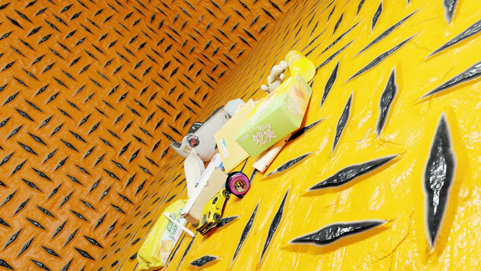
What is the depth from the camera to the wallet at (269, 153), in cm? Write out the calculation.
Edges: (290, 133), (260, 171)
Real span across the line of sight ≈ 11.9 cm
Apparent span = √((290 − 260)² + (171 − 133)²) = 48 px
Focal length ≈ 340 px
Distance = focal length × real span ÷ apparent span = 340 × 11.9 ÷ 48 = 84.3 cm
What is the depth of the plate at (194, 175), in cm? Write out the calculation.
Edges: (194, 148), (188, 196)
Real span across the line of sight ≈ 17.5 cm
Apparent span = √((194 − 188)² + (196 − 148)²) = 48 px
Distance = focal length × real span ÷ apparent span = 340 × 17.5 ÷ 48 = 124.0 cm
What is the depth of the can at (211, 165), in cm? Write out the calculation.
Edges: (218, 153), (196, 186)
Real span across the line of sight ≈ 13.2 cm
Apparent span = √((218 − 196)² + (186 − 153)²) = 40 px
Distance = focal length × real span ÷ apparent span = 340 × 13.2 ÷ 40 = 112.2 cm
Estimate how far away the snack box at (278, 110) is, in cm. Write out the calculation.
Edges: (240, 146), (311, 87)
Real span across the line of sight ≈ 23.1 cm
Apparent span = √((311 − 240)² + (146 − 87)²) = 92 px
Distance = focal length × real span ÷ apparent span = 340 × 23.1 ÷ 92 = 85.4 cm
